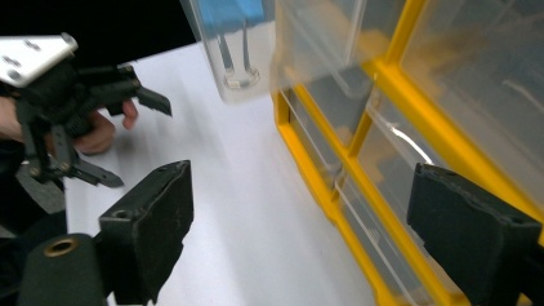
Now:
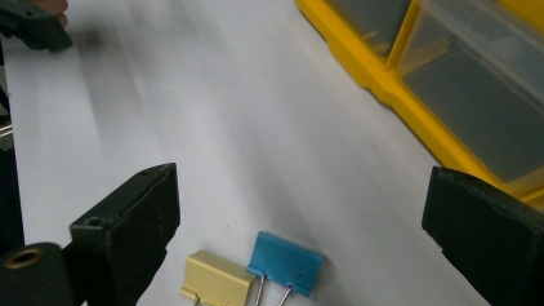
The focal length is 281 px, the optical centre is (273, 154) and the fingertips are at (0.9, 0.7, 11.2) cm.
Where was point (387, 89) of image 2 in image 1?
[330, 215]
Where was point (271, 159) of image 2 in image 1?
[248, 257]
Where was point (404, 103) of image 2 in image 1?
[340, 227]
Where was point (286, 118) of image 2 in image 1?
[262, 224]
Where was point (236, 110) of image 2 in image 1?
[228, 215]
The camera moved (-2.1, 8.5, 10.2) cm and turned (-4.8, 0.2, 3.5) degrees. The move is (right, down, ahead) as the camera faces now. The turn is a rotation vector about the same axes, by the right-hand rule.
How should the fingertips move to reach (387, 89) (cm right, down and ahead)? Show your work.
In image 1: (330, 215)
Lens distortion: small
Without the rotation = (330, 215) rotated by (4.8, -0.2, -3.5) degrees = (331, 187)
Disparity in y = 187 - 89 = 98 px
Pixels from centre = 187 - 154 = 33 px
Depth = (focal length · move down - pixels from centre · move ahead) / disparity = (281 · 8.5 - 33 · 10.2) / 98 = (2388.5 - 336.6) / 98 = 2051.9 / 98 = 20.9 cm
Right of the camera = (x - centre x) · depth / focal length = (387 - 273) · 20.9 / 281 = 8.5 cm
Down from the camera = (y - centre y) · depth / focal length = (89 - 154) · 20.9 / 281 = -4.8 cm
Offset = (right, down, depth) - fingertips = (8.5, -4.8, 20.9) - (0.9, 0.7, 11.2) = (7.6, -5.5, 9.7) cm
Is that point where the fingertips would close? no
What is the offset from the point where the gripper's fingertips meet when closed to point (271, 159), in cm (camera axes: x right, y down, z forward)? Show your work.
In image 1: (248, 257)
Lens distortion: small
Without the rotation = (248, 257) rotated by (4.8, -0.2, -3.5) degrees = (253, 232)
Disparity in y = 232 - 159 = 73 px
Pixels from centre = 232 - 154 = 78 px
Depth = (focal length · move down - pixels from centre · move ahead) / disparity = (281 · 8.5 - 78 · 10.2) / 73 = (2388.5 - 795.6) / 73 = 1592.9 / 73 = 21.8 cm
Right of the camera = (x - centre x) · depth / focal length = (271 - 273) · 21.8 / 281 = -0.2 cm
Down from the camera = (y - centre y) · depth / focal length = (159 - 154) · 21.8 / 281 = 0.4 cm
Offset = (right, down, depth) - fingertips = (-0.2, 0.4, 21.8) - (0.9, 0.7, 11.2) = (-1.1, -0.3, 10.6) cm
Is that point where the fingertips would close? no
